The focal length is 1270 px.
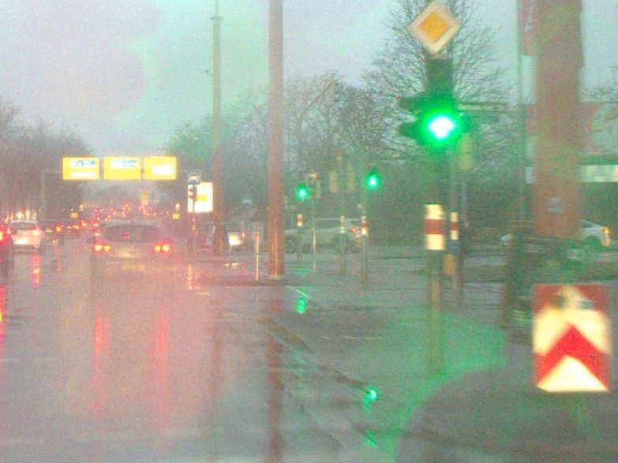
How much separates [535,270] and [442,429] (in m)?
1.33

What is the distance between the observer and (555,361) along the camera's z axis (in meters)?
9.71

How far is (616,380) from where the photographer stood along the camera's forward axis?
9.69m

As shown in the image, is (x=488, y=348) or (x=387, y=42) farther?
(x=387, y=42)

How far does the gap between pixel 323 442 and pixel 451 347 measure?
120 cm

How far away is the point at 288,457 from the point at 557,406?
4066 mm

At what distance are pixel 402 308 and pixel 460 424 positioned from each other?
0.93m

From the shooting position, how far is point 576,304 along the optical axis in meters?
9.70

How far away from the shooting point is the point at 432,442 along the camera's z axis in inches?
380

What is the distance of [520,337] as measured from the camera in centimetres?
1192

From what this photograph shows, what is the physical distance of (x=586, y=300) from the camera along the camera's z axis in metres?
9.69

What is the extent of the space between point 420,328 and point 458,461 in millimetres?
978

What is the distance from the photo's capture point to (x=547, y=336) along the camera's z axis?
9.70 meters

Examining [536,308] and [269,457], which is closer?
[269,457]

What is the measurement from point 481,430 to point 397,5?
16.5 feet

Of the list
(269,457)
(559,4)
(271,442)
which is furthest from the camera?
(559,4)

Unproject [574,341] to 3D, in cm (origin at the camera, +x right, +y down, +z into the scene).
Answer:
(195, 78, 971)

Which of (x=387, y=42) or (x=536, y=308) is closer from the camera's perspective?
(x=536, y=308)

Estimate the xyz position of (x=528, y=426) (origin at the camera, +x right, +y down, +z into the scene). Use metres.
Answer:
(1.60, 1.37, 9.65)

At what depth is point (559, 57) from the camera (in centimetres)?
1165

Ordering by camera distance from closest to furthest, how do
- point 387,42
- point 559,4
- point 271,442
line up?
1. point 271,442
2. point 559,4
3. point 387,42

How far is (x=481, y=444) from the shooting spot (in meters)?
9.62

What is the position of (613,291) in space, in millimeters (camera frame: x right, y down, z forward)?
(2227, 417, 9705)
